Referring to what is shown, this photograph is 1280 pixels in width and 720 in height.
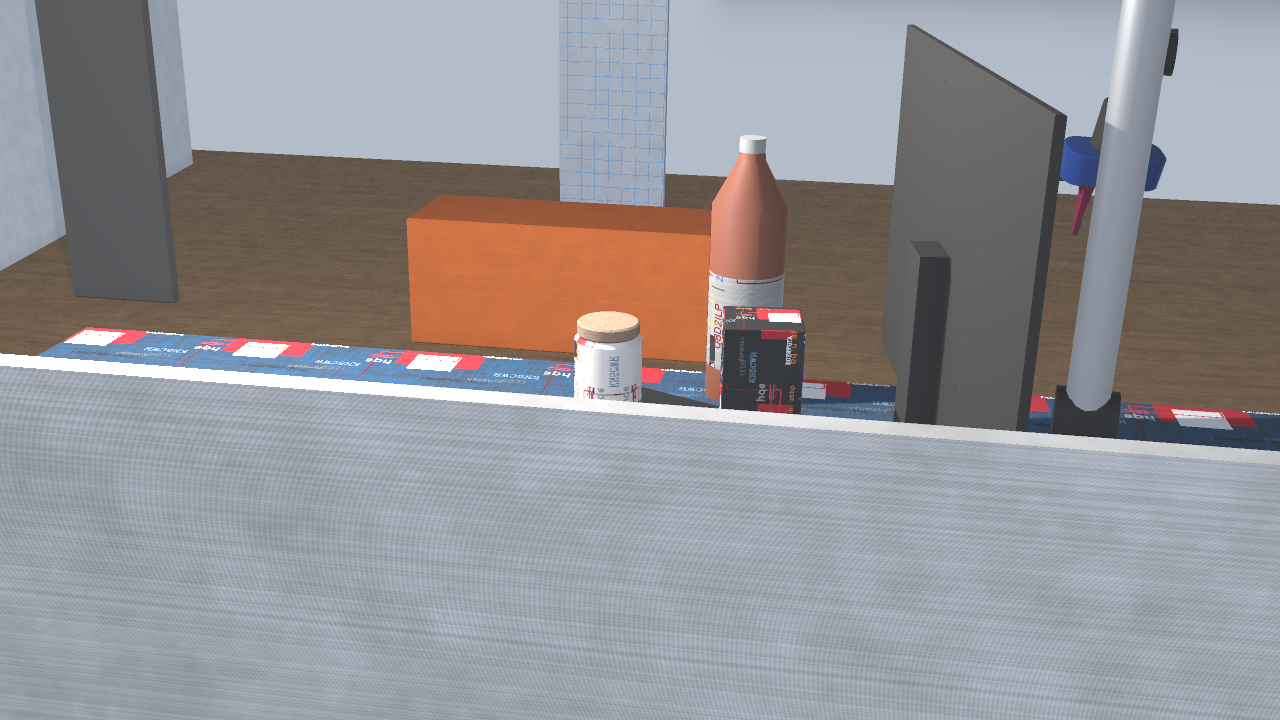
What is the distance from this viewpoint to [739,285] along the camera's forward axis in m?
1.51

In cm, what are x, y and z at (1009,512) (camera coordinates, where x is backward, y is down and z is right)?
(-76.2, 8.8, 21.4)

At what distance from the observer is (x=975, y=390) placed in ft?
3.43

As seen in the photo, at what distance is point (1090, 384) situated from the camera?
4.147 feet

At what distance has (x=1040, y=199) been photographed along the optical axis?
2.878ft

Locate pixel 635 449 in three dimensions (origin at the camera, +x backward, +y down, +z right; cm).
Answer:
(-78.7, 5.3, -0.3)

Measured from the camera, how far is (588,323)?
1414 millimetres

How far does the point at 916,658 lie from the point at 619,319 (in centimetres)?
69.1

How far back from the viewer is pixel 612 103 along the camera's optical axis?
4.26m

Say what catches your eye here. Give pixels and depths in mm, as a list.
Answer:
- monitor [975,238]: 1057 mm

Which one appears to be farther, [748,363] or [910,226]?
[910,226]

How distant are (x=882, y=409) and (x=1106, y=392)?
0.33 metres

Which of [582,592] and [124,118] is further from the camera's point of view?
[124,118]

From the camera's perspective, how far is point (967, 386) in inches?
42.23

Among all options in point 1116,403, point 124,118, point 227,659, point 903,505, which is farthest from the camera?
point 124,118

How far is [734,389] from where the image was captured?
4.031ft

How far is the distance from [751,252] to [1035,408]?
39.5 cm

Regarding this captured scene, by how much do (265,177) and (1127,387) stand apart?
372.4 cm
